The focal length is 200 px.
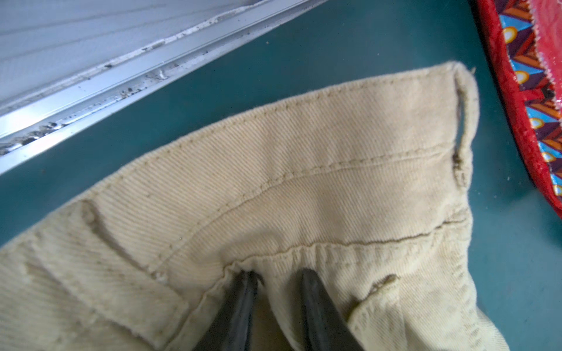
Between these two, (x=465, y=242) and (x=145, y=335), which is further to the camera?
(x=465, y=242)

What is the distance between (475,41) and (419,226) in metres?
0.141

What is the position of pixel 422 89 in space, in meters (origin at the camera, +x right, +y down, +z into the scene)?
(0.063, -0.034, 0.087)

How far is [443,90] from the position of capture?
0.090 meters

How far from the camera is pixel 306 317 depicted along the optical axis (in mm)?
73

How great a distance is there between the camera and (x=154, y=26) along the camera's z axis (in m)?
0.086

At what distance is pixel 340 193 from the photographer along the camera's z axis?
0.087 meters

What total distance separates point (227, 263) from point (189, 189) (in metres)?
0.033

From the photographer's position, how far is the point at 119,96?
8.3 centimetres

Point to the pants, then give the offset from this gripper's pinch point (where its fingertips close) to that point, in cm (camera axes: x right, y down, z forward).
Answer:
(304, 182), offset (1.1, -4.6, -0.9)

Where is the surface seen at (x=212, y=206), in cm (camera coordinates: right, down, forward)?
(-2.7, 1.3, 8.0)

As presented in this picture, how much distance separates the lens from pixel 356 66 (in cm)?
11.4

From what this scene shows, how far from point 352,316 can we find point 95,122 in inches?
5.32

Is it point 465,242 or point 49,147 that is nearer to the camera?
point 49,147

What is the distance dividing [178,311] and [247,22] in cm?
12.5

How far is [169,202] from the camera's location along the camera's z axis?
76 mm

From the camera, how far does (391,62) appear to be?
0.396 feet
